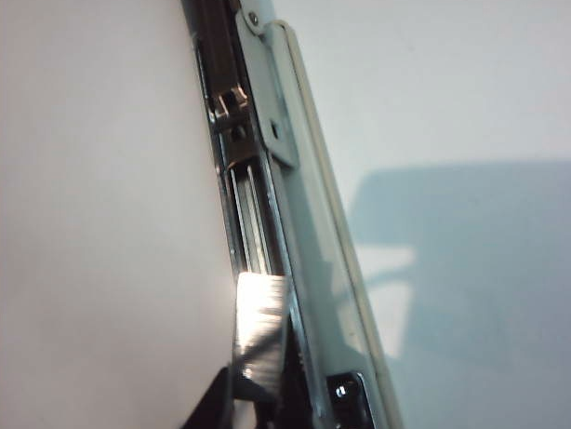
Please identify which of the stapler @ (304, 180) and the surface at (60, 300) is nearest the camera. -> The stapler @ (304, 180).
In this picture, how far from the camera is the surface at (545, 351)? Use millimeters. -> 109mm.
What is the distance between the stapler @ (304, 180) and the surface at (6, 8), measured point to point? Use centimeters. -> 22.5cm.
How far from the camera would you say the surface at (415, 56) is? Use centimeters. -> 13.7cm.
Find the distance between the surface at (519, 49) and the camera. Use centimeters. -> 12.4cm.
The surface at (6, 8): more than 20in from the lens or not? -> No.
